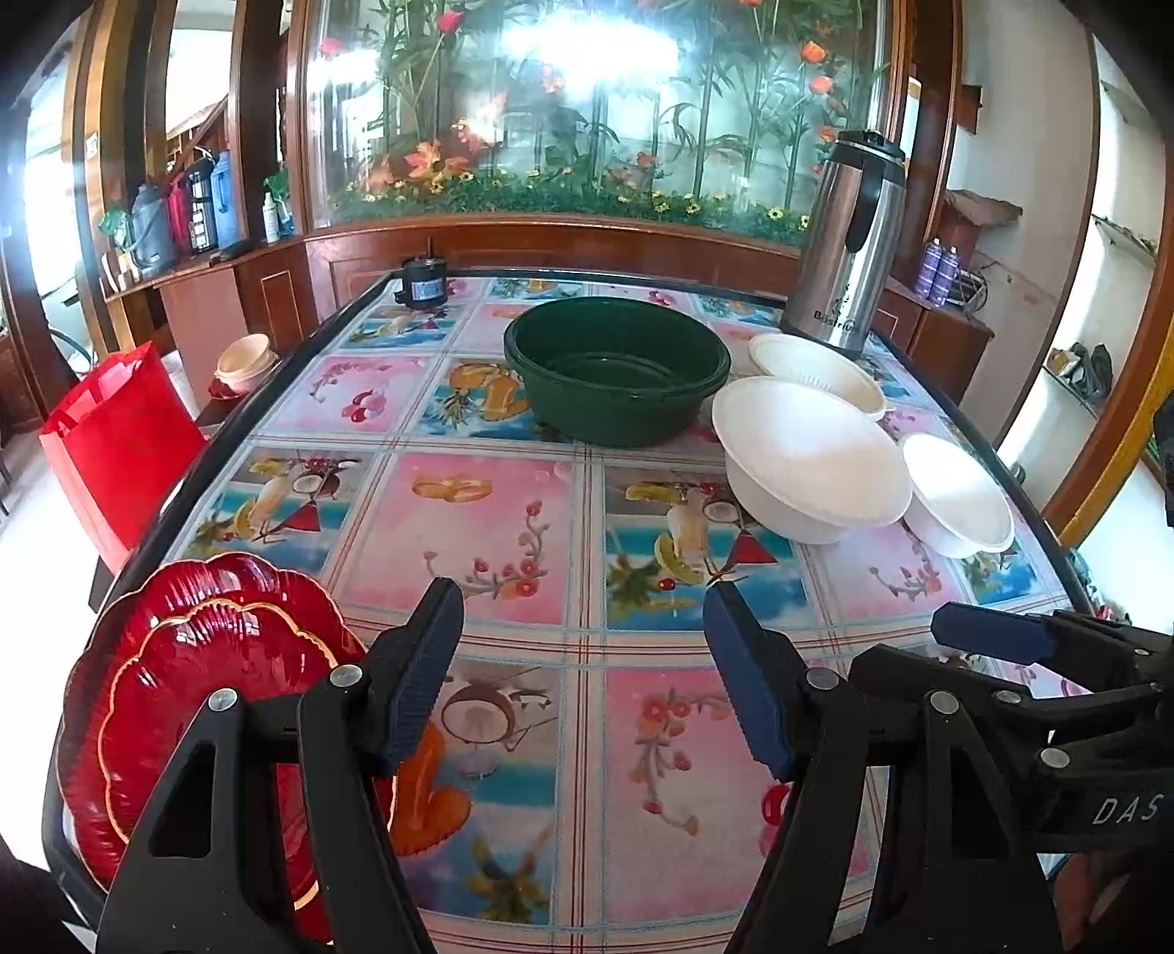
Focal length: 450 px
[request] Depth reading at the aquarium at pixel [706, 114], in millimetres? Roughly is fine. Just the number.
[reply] 948
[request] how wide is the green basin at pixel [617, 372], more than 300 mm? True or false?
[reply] false
